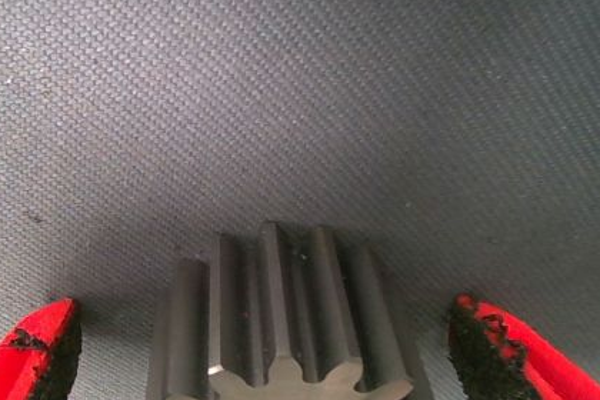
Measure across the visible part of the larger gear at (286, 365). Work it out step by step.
Actual size ≈ 3.9 cm
Edges: (153, 352), (425, 380)
Apparent size = √((425 - 153)² + (380 - 352)²) = 273 px
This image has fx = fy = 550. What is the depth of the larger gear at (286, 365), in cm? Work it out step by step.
Depth = focal length · actual size / apparent size = 550 · 3.9 / 273 = 7.9 cm
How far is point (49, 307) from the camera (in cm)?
9.0
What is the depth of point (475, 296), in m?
0.092
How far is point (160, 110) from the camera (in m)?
0.074
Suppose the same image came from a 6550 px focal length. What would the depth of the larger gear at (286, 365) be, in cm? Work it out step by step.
Depth = focal length · actual size / apparent size = 6550 · 3.9 / 273 = 93.6 cm
